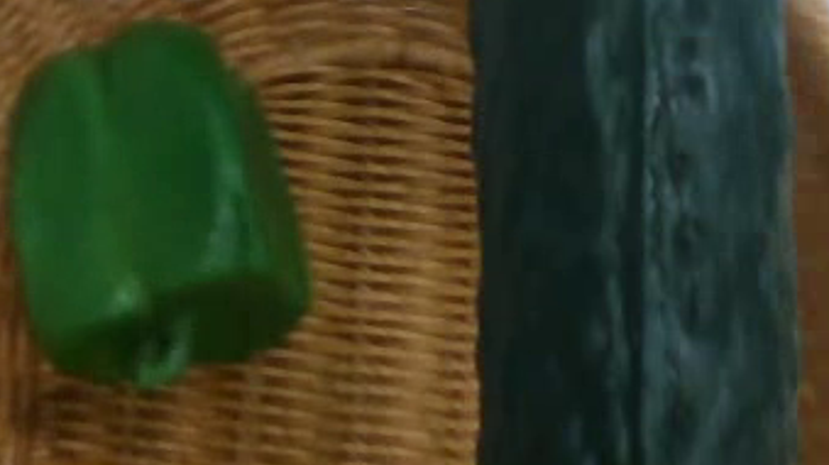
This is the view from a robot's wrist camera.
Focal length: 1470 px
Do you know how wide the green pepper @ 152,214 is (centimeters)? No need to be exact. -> Approximately 7cm.
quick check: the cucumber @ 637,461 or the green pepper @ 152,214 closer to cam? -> I'd say the cucumber.
